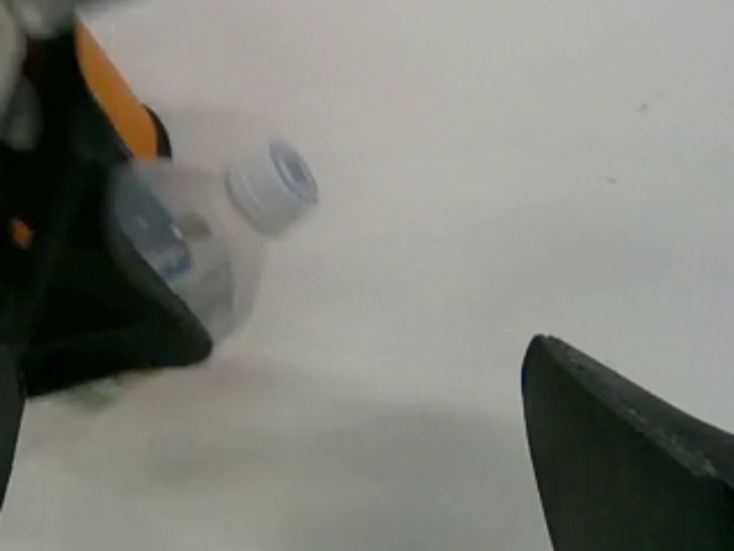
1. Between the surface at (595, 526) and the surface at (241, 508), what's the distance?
31.8 cm
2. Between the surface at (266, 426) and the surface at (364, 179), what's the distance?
15.6 cm
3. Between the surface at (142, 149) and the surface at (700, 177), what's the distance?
31.8 cm
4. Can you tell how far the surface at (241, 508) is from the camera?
41.2 cm
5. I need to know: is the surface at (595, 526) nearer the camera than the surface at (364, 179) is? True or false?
True
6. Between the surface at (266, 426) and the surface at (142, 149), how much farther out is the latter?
11.5 cm
